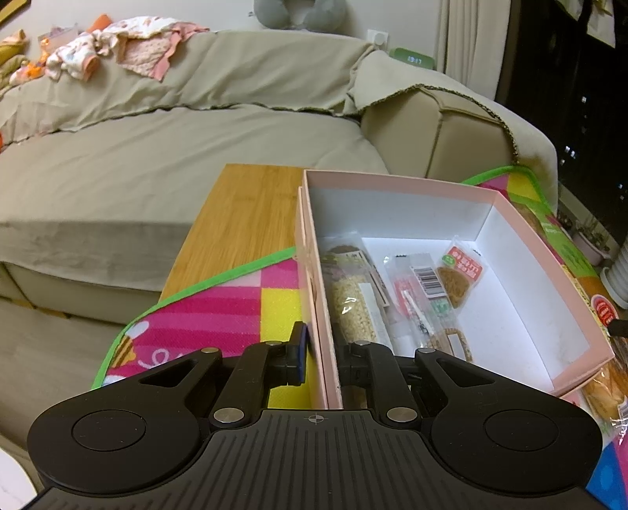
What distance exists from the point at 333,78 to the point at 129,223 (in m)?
0.738

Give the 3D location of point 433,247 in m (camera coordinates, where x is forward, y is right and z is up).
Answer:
(0.262, 0.111, 0.010)

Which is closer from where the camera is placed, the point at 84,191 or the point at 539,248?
the point at 539,248

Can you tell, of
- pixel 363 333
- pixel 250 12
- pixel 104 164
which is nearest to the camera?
pixel 363 333

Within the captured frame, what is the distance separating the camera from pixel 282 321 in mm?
194

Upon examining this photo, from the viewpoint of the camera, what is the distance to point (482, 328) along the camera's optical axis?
0.652 feet

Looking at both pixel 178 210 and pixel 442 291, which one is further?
pixel 178 210

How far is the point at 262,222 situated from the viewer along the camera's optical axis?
0.951 ft

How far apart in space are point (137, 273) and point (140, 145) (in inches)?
12.18

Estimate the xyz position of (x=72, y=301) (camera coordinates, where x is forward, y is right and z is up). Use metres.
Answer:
(0.558, -0.624, -0.113)

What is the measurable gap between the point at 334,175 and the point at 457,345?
15.6 cm

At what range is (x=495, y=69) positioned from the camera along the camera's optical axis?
0.559 metres

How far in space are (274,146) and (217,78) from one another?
45.4cm

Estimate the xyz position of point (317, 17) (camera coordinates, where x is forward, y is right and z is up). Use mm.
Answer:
(760, 7, 825)

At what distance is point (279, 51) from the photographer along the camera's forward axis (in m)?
0.758

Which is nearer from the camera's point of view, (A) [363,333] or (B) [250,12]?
(A) [363,333]

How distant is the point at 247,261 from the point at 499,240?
231 mm

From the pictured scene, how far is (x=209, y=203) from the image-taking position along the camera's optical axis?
308 millimetres

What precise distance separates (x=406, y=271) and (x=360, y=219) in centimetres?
6.4

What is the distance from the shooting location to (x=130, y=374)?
143mm

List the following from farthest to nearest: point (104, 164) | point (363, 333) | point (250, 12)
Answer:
point (250, 12)
point (104, 164)
point (363, 333)

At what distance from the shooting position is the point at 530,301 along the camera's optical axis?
192 mm

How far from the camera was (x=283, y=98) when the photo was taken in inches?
32.99
